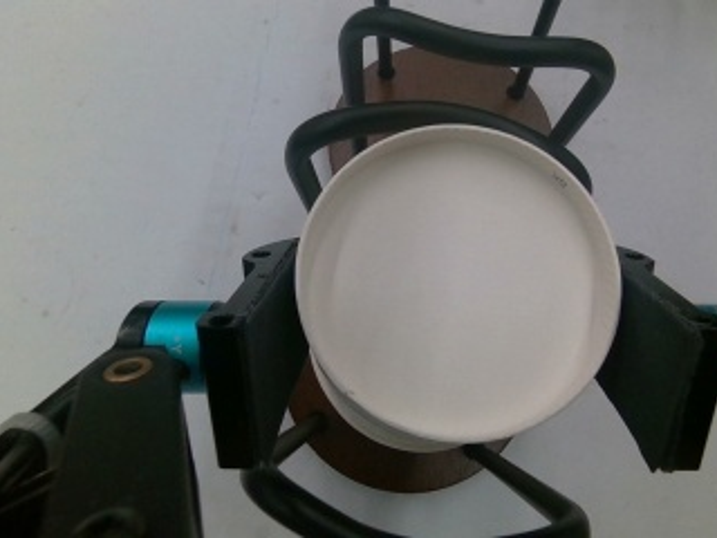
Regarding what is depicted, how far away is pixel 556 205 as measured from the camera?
76 millimetres

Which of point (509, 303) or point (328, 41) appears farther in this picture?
point (328, 41)

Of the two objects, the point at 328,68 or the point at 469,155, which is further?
the point at 328,68

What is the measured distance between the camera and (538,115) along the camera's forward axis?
0.747 feet

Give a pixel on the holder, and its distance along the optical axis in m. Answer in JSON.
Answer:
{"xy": [451, 72], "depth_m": 0.237}

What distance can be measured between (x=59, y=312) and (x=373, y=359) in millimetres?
207

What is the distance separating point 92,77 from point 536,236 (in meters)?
0.27

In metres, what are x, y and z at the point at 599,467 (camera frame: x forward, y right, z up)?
(0.197, 0.102, -0.084)

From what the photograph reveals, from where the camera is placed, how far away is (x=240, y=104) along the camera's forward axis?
0.828 ft

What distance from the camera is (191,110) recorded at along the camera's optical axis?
253 millimetres

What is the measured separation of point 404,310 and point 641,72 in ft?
0.81

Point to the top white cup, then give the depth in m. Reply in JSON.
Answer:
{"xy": [455, 279], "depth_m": 0.076}

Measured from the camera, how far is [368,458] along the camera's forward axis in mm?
196

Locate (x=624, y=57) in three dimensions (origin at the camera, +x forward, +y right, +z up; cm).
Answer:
(24.7, 14.2, 11.3)

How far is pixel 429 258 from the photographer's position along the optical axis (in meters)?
0.08

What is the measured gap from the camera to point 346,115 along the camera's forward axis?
0.10 m

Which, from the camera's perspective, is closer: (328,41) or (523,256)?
(523,256)

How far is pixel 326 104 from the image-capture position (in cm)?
24.9

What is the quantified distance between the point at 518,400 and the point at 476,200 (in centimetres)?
3.2
